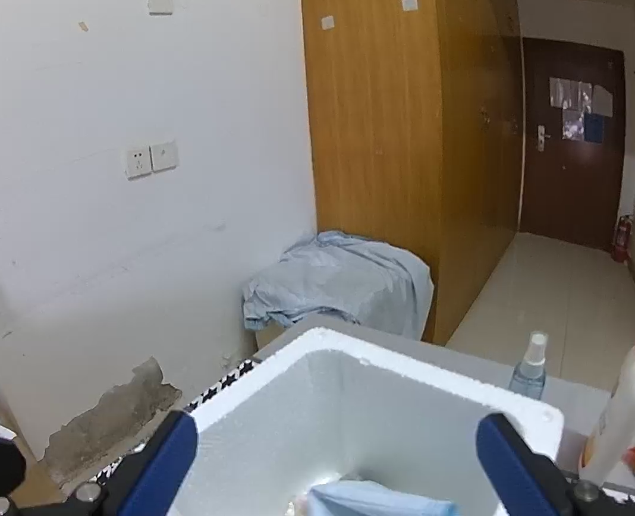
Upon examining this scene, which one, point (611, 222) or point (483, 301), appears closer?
point (483, 301)

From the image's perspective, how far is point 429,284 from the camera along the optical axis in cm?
136.2

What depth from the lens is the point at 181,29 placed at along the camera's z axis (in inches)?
37.63

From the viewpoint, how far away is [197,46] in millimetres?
1020

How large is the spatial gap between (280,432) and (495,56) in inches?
94.70

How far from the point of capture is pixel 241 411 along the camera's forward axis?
0.619ft

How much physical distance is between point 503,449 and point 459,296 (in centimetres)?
183.0

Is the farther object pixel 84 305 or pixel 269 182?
pixel 269 182

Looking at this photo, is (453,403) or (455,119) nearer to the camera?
(453,403)

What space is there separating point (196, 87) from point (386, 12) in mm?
745

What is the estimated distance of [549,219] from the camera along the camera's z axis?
3121mm

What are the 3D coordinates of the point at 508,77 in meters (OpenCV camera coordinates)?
(1.368, -1.405, 2.210)

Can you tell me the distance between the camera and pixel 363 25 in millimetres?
1214

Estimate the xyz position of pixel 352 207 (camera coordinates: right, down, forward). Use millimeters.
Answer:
(146, -218, 1544)

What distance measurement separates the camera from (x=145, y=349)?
1067mm

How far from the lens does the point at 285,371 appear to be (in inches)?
8.47

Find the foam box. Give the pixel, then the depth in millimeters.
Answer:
(455, 384), 187 millimeters

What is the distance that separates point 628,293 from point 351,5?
8.673 feet
